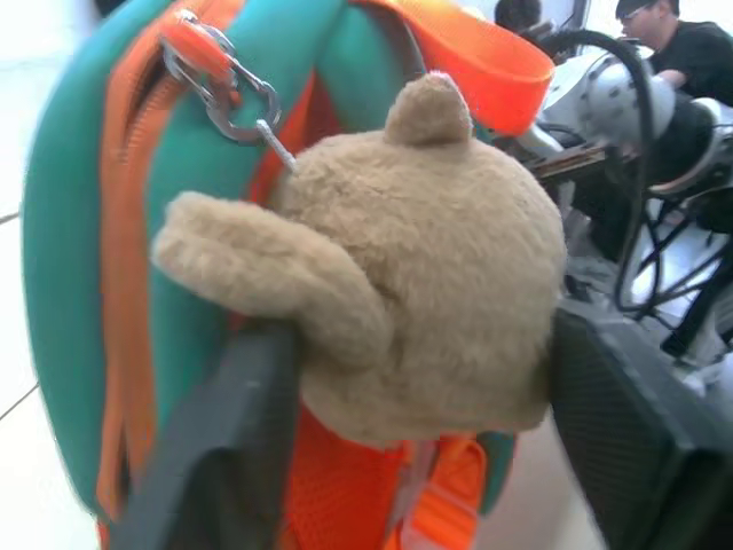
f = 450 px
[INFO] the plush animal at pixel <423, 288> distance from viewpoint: 8.3 cm
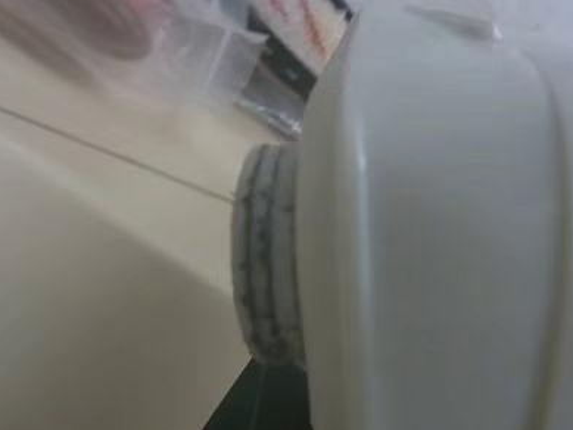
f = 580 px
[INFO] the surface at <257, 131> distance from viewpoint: 32.7 cm
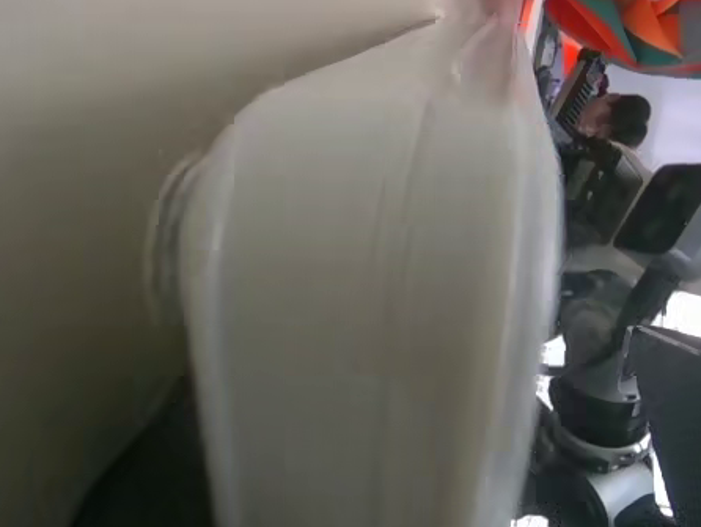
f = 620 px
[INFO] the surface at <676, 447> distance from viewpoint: 7.9 cm
